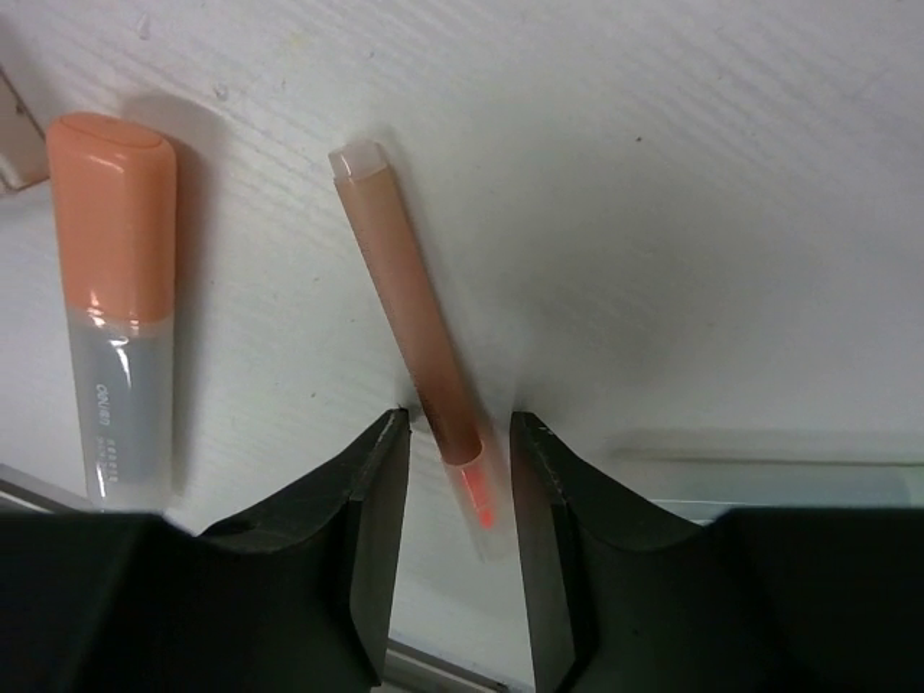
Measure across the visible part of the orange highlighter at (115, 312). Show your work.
Physical size ~ 2.3 cm
Opposite edges: (67, 312), (173, 312)
Size in the image = 173 - 67 = 106 px
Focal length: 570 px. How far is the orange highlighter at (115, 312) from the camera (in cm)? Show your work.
Distance = focal length * physical size / size in the image = 570 * 2.3 / 106 = 12.4 cm
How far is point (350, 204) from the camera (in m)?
0.121
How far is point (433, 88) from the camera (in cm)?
11.0
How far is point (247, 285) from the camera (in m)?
0.136
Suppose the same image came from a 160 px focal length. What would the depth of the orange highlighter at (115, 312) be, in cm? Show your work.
Distance = focal length * physical size / size in the image = 160 * 2.3 / 106 = 3.5 cm
